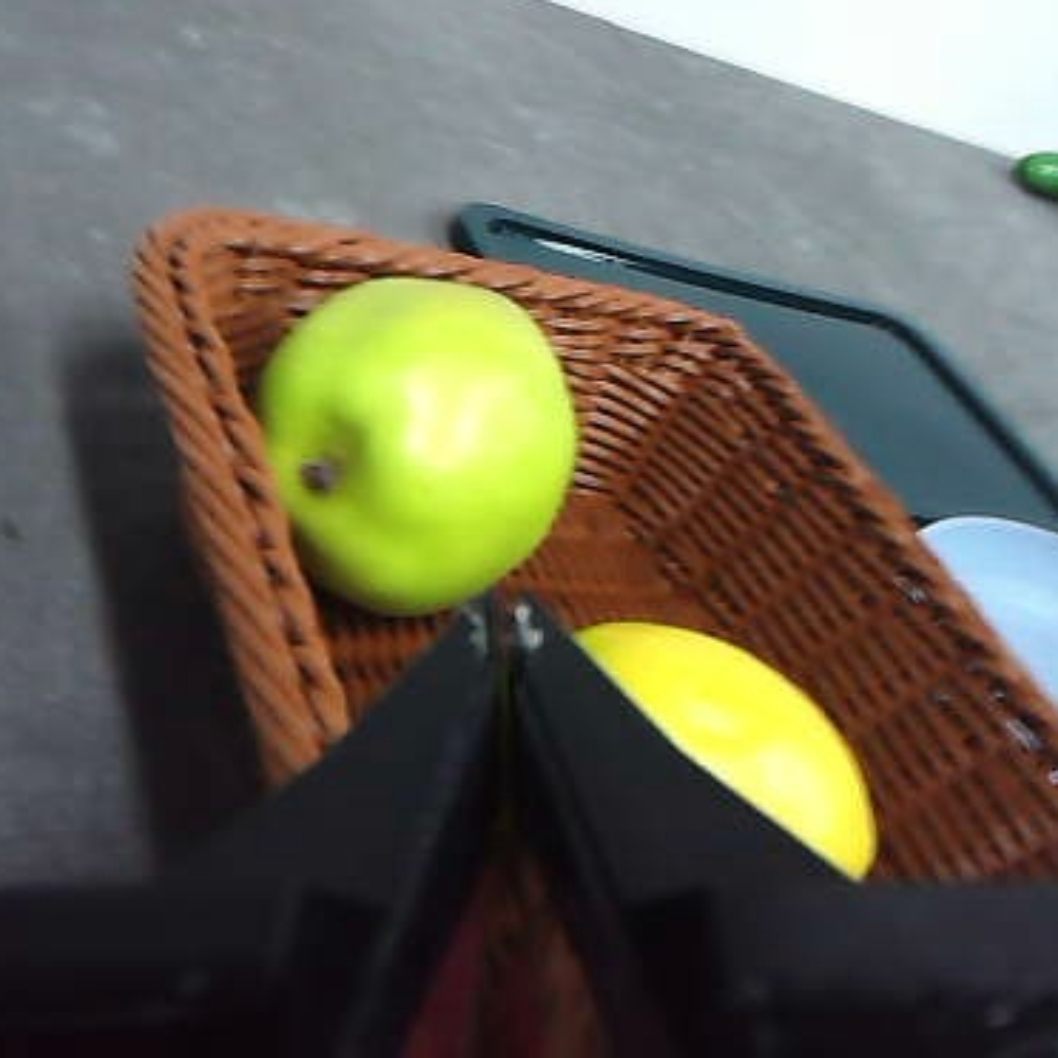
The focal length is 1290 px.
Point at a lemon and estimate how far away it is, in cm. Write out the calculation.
Location: (740, 738)
Edges: (615, 623), (874, 822)
Size in the image = sqrt((874 - 615)^2 + (822 - 623)^2) = 327 px
True size: about 6.2 cm
Distance = focal length * true size / size in the image = 1290 * 6.2 / 327 = 24.5 cm
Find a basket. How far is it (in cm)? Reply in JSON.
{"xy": [214, 436], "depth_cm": 23.7}
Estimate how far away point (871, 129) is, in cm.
97.6
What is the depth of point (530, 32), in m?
0.78
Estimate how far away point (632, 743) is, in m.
0.10
